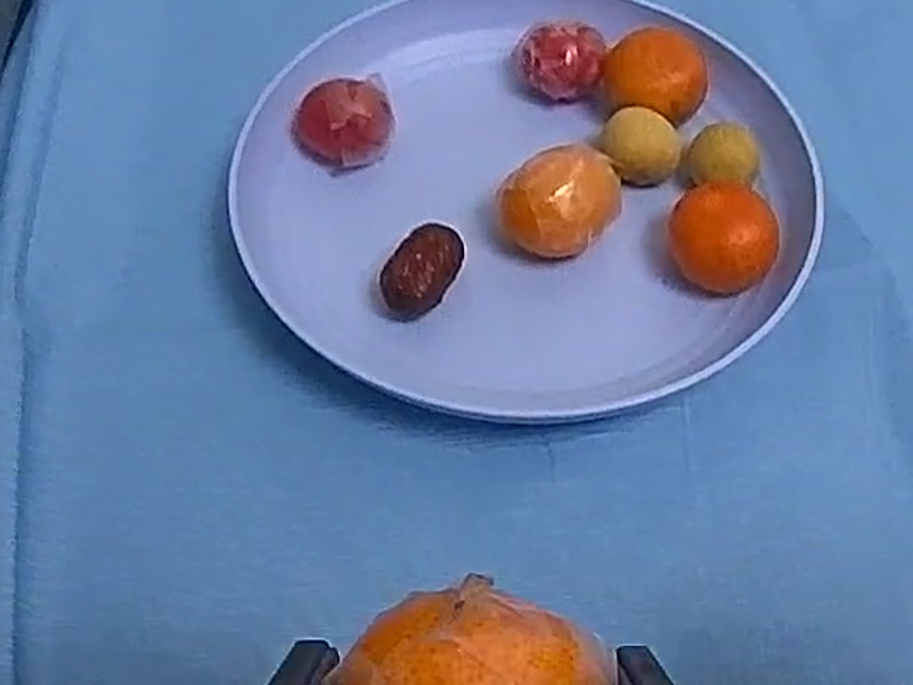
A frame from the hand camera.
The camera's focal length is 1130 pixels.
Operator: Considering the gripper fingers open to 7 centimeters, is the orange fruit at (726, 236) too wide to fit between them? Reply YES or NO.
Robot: NO
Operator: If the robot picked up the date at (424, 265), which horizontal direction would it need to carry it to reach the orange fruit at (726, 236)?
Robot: right
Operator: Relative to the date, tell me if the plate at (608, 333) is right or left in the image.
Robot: right
